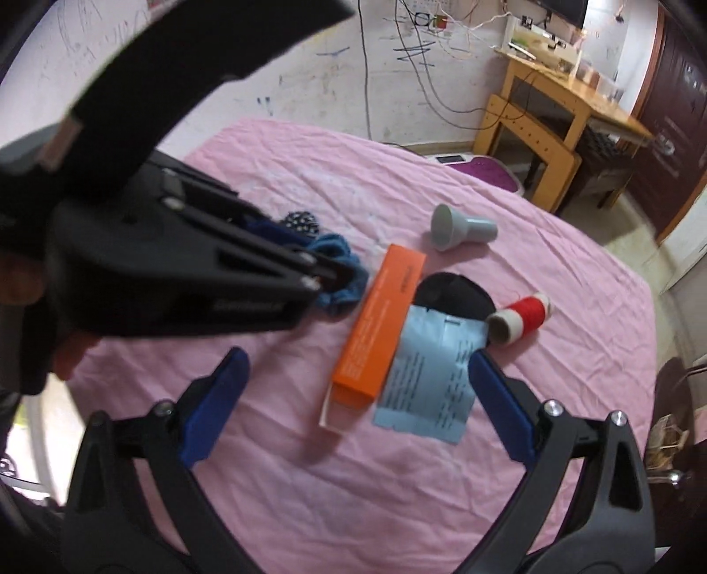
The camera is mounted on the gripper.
For this image, is the point at (582, 286) less than 8 centimetres away from the camera? (Y/N)
N.

Give me the depth of the point at (222, 304). Round it. Don't use digits.
Six centimetres.

The point at (430, 488) and the point at (260, 317): which one is nearer to the camera?
The point at (260, 317).

Find the depth of the point at (509, 216). Round it. Don't use digits.
Twenty-one centimetres.

What's the z-distance of the point at (451, 322) from the camera? Round it. Don't use digits.
Fifteen centimetres.

I want to know how far the point at (175, 360) is from the camera. Round it. Don't use digits.
Fourteen centimetres.

